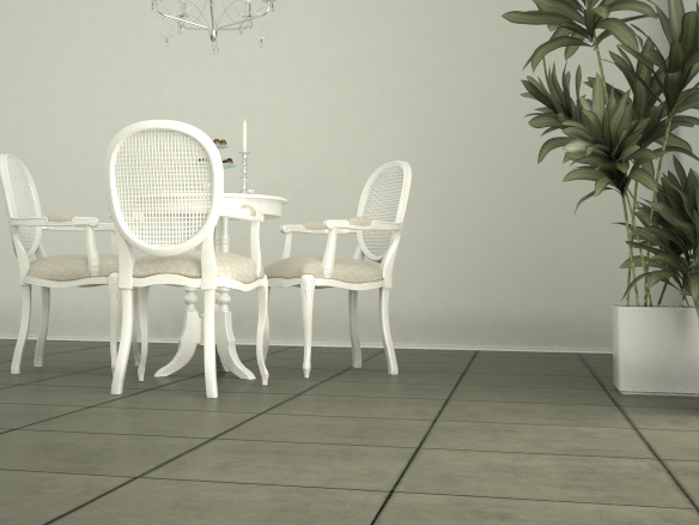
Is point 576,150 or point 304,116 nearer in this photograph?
point 576,150

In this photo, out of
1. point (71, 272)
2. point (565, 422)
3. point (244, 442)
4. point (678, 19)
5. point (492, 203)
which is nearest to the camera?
point (244, 442)

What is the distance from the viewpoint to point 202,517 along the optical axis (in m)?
2.05

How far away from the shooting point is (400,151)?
7.16 meters

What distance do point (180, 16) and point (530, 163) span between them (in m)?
2.81

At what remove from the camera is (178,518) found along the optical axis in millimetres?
2032

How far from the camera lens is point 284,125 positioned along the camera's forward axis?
287 inches

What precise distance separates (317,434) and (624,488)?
1.00 metres

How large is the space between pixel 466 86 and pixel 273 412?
3989mm

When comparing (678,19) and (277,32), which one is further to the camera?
(277,32)

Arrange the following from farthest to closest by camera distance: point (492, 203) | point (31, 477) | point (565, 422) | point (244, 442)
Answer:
point (492, 203), point (565, 422), point (244, 442), point (31, 477)

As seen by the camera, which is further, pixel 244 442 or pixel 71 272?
pixel 71 272

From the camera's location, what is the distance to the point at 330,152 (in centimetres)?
723

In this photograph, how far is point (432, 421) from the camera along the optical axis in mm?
3504

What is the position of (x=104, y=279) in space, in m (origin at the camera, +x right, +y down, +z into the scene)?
(-1.13, 0.08, 4.83)

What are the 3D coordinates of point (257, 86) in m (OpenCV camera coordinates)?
(-0.64, -1.23, 7.32)

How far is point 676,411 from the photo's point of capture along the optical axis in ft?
12.8

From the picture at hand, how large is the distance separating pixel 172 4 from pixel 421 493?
19.0 ft

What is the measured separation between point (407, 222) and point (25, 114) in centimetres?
293

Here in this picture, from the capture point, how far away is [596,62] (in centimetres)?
697

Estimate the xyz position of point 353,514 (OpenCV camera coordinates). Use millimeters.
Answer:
(6, 489, 2104)

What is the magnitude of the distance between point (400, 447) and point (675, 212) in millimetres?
1998

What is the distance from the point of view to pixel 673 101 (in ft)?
14.1
